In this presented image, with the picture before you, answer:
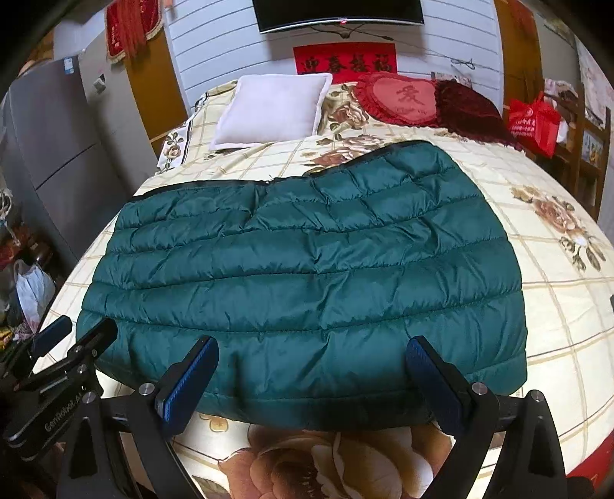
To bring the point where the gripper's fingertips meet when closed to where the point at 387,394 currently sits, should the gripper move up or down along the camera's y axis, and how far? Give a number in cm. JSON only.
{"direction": "down", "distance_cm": 3.5}

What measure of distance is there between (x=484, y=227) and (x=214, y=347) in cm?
20.8

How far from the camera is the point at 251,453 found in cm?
14.8

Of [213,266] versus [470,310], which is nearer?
[470,310]

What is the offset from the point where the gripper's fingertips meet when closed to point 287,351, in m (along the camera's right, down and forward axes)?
(-0.014, 0.011, 0.007)

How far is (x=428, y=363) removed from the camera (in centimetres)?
8.6

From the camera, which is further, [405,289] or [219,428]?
[219,428]

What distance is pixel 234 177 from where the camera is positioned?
537mm

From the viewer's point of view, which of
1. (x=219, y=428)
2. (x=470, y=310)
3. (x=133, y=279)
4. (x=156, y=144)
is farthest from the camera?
(x=156, y=144)

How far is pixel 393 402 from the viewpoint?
4.77 inches

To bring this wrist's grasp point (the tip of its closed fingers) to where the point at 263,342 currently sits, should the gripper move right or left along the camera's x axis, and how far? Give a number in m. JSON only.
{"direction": "left", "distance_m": 0.029}

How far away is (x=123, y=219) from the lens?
248 mm

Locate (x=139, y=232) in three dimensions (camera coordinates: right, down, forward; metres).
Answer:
(-0.201, -0.048, 0.226)

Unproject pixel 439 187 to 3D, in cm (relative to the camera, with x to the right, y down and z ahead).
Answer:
(11.8, -7.8, 18.2)

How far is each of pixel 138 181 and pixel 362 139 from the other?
5.296ft

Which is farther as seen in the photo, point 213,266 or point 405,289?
point 213,266

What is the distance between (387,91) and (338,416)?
1184mm

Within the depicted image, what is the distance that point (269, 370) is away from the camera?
13.2 cm

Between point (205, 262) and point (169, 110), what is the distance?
139.1 cm

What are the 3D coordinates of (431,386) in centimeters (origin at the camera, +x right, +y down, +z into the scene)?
(5.1, 4.7, 8.1)

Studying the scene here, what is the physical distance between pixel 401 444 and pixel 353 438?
0.039 meters

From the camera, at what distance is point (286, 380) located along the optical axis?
13.0 centimetres

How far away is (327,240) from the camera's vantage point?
17.8 cm

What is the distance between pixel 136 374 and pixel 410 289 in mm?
220

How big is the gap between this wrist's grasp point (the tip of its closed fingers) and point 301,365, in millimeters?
20

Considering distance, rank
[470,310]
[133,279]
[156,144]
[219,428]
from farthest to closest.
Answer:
1. [156,144]
2. [133,279]
3. [219,428]
4. [470,310]

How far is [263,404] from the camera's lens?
13.0cm
